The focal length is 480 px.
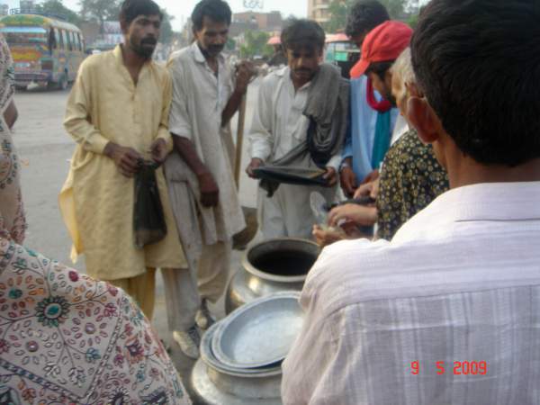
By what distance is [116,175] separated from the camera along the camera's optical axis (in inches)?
100

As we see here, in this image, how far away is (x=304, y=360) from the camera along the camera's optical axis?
794mm

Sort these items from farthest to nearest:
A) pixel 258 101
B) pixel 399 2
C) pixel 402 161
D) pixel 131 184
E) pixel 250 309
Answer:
pixel 399 2 > pixel 258 101 > pixel 131 184 > pixel 250 309 > pixel 402 161

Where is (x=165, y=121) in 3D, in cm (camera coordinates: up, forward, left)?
(46, 271, 59)

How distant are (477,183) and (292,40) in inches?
91.5

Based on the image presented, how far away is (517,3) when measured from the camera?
2.13 ft

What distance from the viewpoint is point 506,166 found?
71 centimetres

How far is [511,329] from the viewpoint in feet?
2.14

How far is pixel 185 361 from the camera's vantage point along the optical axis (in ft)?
9.78

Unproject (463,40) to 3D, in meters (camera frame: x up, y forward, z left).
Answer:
(0.22, 0.66, -0.27)

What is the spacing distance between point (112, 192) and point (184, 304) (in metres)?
0.85

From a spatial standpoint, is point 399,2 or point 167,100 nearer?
point 167,100

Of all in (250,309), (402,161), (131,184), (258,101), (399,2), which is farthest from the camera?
(399,2)

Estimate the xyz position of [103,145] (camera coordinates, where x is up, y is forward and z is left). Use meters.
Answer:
(0.30, 2.48, 0.86)

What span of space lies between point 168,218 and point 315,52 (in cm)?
132

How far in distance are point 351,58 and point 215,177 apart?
2.05 meters

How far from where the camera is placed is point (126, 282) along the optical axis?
108 inches

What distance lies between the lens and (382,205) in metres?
1.49

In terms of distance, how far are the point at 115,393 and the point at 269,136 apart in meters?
2.37

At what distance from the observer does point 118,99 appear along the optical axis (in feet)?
8.38

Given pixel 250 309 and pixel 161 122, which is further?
pixel 161 122

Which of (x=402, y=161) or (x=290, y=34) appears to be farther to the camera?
(x=290, y=34)

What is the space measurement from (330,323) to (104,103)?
2195 mm
